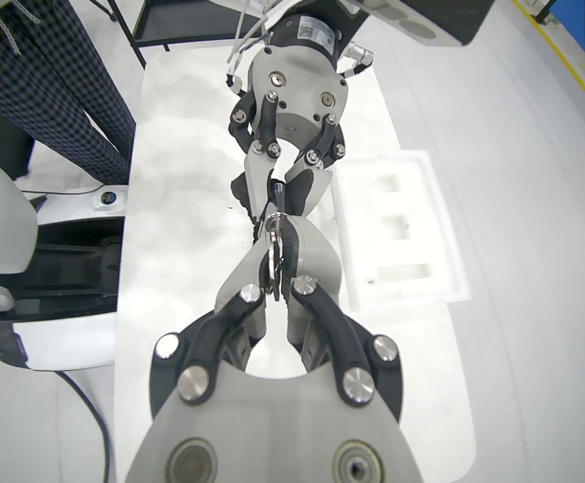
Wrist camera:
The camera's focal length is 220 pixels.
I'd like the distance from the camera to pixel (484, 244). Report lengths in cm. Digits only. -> 106.8
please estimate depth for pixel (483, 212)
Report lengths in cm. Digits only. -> 112.2
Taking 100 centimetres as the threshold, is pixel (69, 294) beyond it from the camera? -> no
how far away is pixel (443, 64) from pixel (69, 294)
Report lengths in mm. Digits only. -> 2356
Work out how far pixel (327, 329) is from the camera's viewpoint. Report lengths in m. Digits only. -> 0.067
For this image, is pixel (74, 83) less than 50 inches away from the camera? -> yes
